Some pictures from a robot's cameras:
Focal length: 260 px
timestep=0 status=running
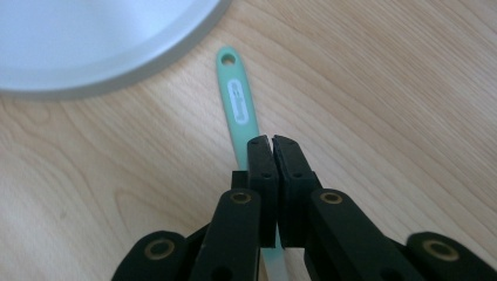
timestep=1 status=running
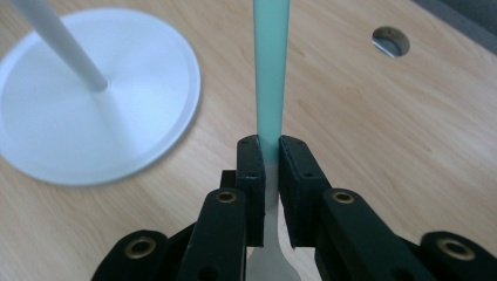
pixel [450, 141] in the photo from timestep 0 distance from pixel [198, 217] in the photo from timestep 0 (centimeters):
13.9
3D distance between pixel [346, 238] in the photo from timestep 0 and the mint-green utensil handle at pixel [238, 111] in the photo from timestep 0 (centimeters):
8.9
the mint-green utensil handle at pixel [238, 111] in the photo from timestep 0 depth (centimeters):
13.2
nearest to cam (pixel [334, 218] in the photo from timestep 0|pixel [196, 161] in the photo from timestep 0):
pixel [334, 218] in the photo from timestep 0
